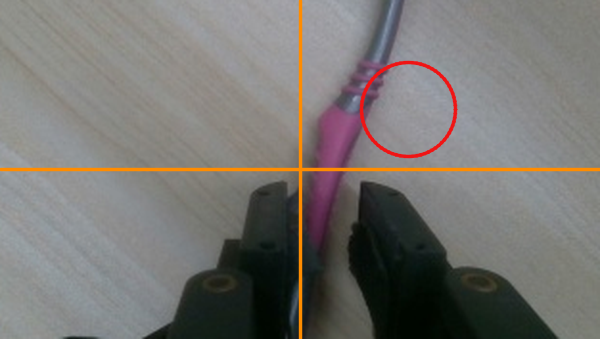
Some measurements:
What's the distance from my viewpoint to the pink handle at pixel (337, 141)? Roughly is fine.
112 mm
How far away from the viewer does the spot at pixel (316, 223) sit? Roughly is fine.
94 mm
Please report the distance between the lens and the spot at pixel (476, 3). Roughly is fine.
116 mm
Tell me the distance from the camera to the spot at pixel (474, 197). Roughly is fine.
118 mm
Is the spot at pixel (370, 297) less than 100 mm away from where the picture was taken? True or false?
True
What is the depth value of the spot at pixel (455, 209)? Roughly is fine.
118 mm
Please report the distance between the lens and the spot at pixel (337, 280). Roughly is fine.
119 mm
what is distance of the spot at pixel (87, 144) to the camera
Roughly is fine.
116 mm
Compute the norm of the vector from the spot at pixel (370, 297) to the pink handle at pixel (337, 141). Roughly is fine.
45 mm
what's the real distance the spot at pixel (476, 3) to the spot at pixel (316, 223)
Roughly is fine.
75 mm
